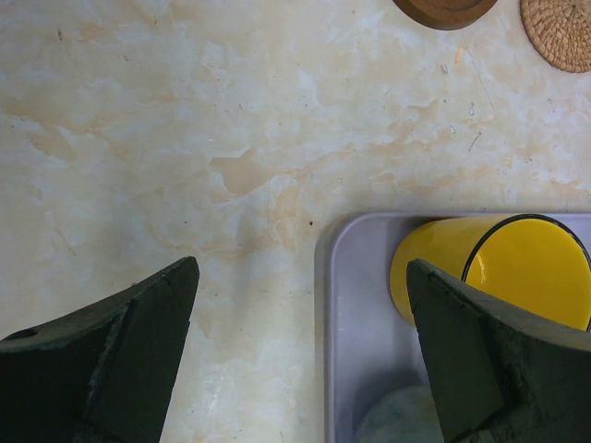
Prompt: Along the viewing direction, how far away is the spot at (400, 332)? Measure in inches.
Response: 10.3 inches

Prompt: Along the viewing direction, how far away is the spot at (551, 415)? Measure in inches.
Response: 2.5 inches

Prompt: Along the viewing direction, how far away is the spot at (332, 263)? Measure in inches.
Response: 9.8 inches

